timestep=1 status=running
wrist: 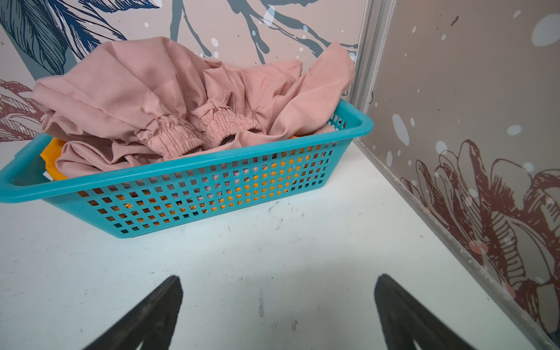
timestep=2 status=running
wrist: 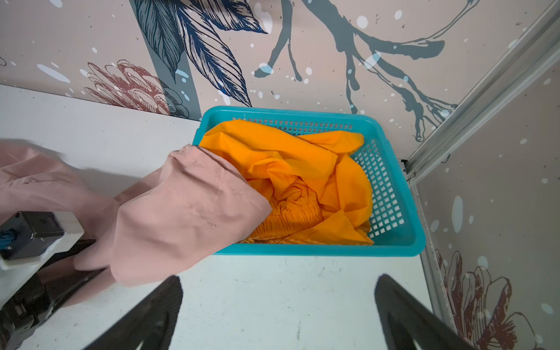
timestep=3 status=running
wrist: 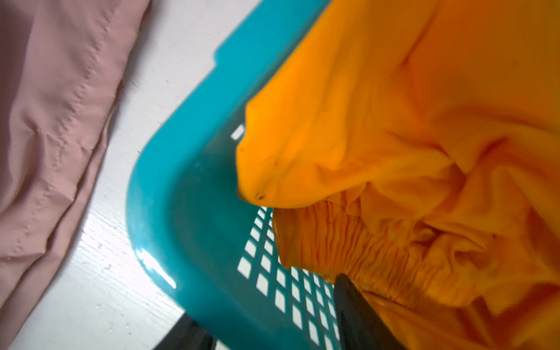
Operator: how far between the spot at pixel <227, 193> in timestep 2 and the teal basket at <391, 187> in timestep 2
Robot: approx 273 mm
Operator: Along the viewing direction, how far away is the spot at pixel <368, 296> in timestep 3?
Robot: 141 mm or so.
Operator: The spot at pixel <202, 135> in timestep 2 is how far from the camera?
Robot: It's about 346 mm away.
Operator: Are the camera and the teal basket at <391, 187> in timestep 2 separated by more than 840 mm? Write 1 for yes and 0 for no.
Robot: 0
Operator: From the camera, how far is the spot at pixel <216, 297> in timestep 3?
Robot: Its depth is about 63 mm.
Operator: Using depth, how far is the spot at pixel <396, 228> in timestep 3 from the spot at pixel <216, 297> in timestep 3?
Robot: About 129 mm, straight-line.
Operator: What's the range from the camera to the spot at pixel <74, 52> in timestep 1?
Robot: Roughly 358 mm.
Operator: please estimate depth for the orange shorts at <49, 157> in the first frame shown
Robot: The camera is 181 mm from the orange shorts at <49, 157> in the first frame shown.
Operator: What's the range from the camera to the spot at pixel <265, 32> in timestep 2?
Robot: That's 356 mm.
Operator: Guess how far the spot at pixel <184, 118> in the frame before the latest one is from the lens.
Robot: The spot at pixel <184, 118> in the frame before the latest one sits about 528 mm away.
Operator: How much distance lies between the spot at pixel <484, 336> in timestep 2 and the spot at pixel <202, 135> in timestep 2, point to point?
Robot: Around 540 mm, point to point.
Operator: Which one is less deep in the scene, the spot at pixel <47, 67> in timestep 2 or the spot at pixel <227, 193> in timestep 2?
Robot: The spot at pixel <227, 193> in timestep 2.
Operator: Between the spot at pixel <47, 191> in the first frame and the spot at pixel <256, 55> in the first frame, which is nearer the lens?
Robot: Looks like the spot at pixel <47, 191> in the first frame.
